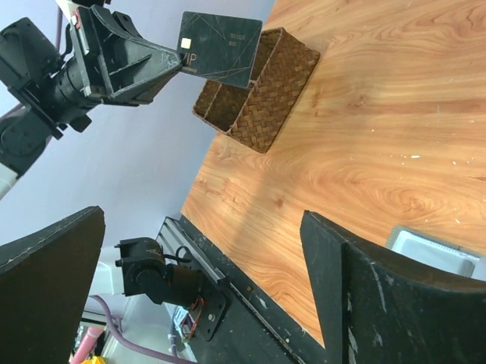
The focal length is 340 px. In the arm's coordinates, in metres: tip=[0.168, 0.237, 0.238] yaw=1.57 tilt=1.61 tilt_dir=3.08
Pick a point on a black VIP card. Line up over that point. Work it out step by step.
Black VIP card: pixel (218, 38)
Where the gripper would land: (468, 322)
Offset right in the image: about -0.001 m
Offset up in the image: about 0.200 m
Image right, in the arm's axes = (cos(yaw), sin(yaw)) = (cos(1.57), sin(1.57)) = (0.001, 1.000)
Image up, in the arm's axes = (-sin(yaw), cos(yaw)) = (-1.000, 0.001)
Move = offset right * image right + offset up * image up = -0.001 * (0.001, 1.000) + 0.200 * (-1.000, 0.001) = (-0.200, -0.001) m
Target = tip + move = (0.168, 0.237) + (-0.200, -0.001) = (-0.032, 0.236) m
Distance to move = sqrt((-0.200)^2 + (-0.001)^2) = 0.200 m
Lined up before the move (within 0.02 m)? 0.200 >= 0.02, so no
